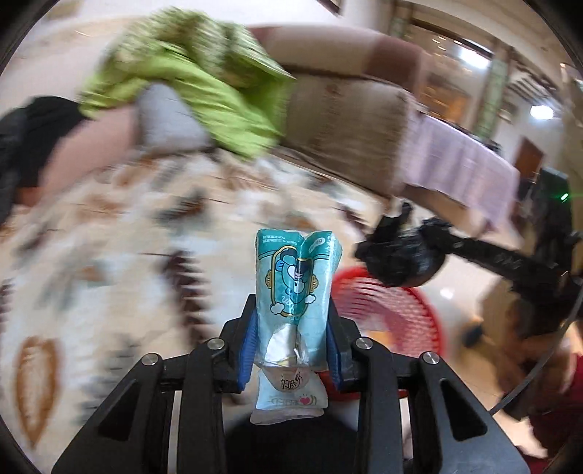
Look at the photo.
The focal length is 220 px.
Q: Work out how far the patterned sofa cover at (127, 237) is from the spot at pixel (200, 335). Report lengths in mm. Leave out the unit.
A: 221
Q: How far away from the viewer does the snack wrapper sit, in mm? Leave out the unit.
A: 107
